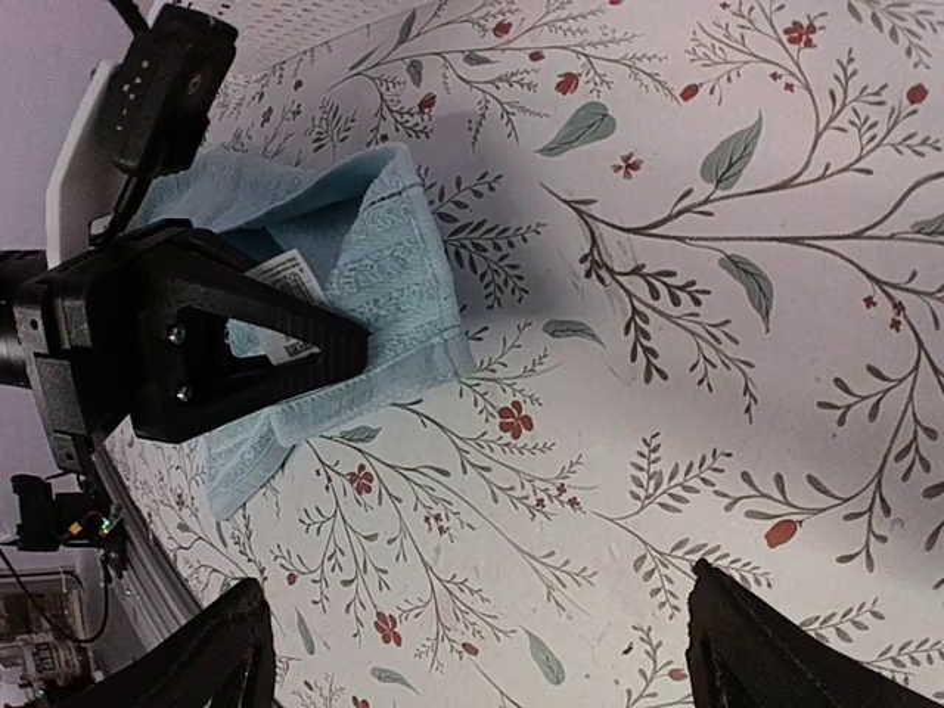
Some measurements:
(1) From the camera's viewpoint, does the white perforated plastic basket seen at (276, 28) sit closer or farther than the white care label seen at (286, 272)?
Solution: farther
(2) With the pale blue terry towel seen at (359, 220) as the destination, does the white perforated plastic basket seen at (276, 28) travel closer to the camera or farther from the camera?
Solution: closer
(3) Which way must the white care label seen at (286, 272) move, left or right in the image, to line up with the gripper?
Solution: right
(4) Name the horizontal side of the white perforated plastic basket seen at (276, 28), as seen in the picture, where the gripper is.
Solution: right
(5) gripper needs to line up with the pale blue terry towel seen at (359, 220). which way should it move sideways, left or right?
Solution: left
